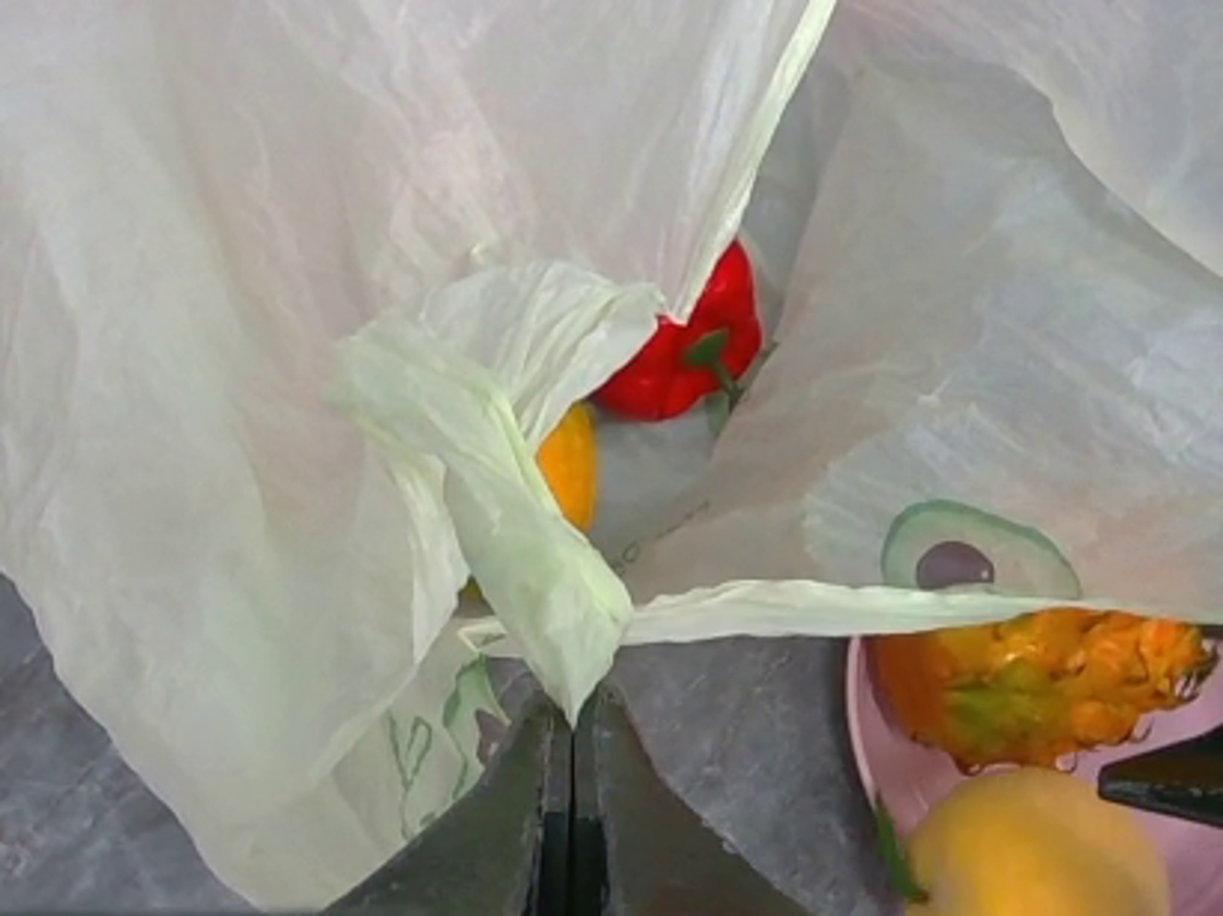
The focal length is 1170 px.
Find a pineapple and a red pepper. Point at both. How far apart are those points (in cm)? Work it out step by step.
Pineapple: pixel (1037, 688), depth ≈ 37.1 cm
Red pepper: pixel (694, 361), depth ≈ 43.0 cm
Gap across the image ≈ 15.5 cm
Depth gap = 43.0 - 37.1 = 5.9 cm
Total distance = sqrt(gap across the image^2 + depth gap^2) = sqrt(15.5^2 + 5.9^2) = 16.6 cm
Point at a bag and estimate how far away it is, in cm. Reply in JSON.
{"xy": [337, 168], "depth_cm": 26.9}
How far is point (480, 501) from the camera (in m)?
0.140
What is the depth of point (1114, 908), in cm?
35.8
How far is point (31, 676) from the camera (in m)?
0.396
